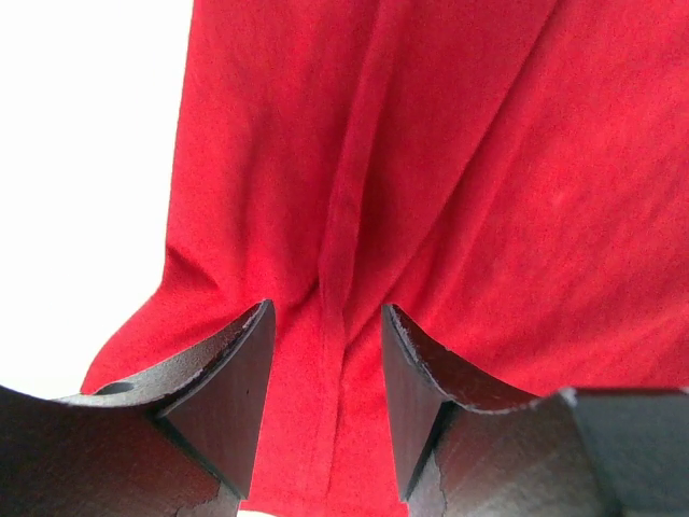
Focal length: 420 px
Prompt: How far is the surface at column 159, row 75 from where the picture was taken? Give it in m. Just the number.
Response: 0.150

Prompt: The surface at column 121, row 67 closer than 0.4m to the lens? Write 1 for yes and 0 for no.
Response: 1

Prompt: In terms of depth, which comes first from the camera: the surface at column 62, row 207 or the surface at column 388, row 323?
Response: surface at column 388, row 323

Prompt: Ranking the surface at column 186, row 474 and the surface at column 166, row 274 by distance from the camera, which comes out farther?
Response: surface at column 166, row 274

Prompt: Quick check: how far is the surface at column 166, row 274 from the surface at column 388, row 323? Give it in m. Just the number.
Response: 0.102

